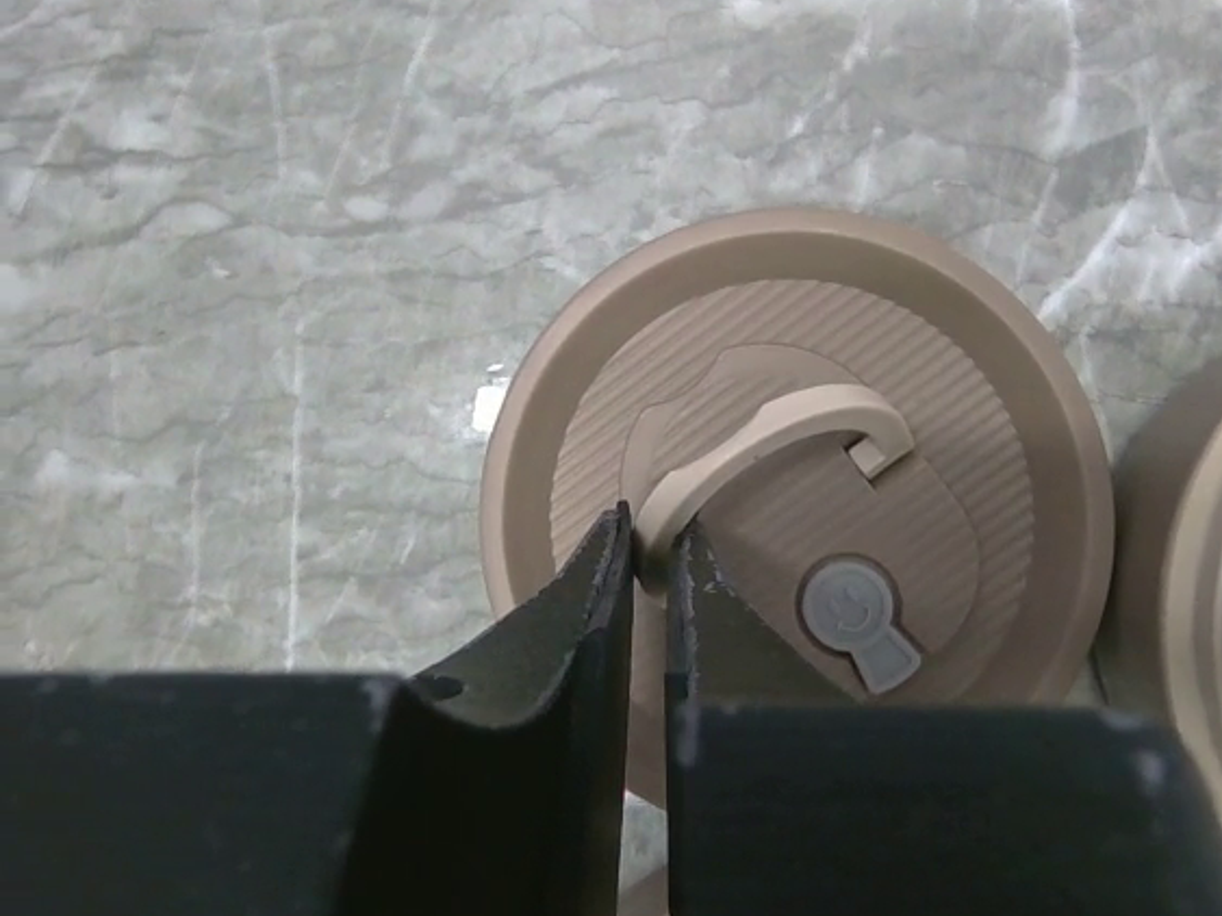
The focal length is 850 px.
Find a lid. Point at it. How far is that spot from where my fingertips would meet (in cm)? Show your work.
Where the fingertips would meet: pixel (657, 534), depth ≈ 14.9 cm
Lid: pixel (812, 383), depth ≈ 15.9 cm
Ahead = object depth - fingertip depth = 15.9 - 14.9 = 1.0 cm
Right of the fingertips ≈ 2.9 cm
Down from the fingertips ≈ -2.7 cm
Distance = sqrt(ahead^2 + right^2 + down^2) = sqrt(1.0^2 + 2.9^2 + (-2.7)^2) = 4.1 cm
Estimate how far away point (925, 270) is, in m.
0.155
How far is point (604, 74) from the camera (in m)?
0.184
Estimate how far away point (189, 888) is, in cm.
2.9
